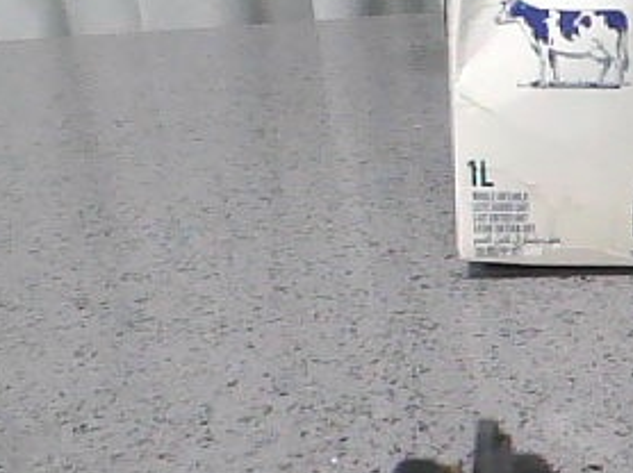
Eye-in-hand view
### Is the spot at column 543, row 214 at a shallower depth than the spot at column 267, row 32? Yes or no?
Yes

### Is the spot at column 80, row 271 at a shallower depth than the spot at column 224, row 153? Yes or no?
Yes

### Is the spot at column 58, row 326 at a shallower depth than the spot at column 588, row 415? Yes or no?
No

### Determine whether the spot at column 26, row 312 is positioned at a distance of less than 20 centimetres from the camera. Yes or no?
No

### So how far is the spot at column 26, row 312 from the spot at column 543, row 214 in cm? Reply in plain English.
Looks like 17.3 centimetres.

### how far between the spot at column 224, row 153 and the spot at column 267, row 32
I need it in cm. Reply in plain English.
My estimate is 25.0 centimetres.

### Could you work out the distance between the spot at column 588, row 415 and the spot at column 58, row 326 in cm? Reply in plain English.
That's roughly 17.8 centimetres.

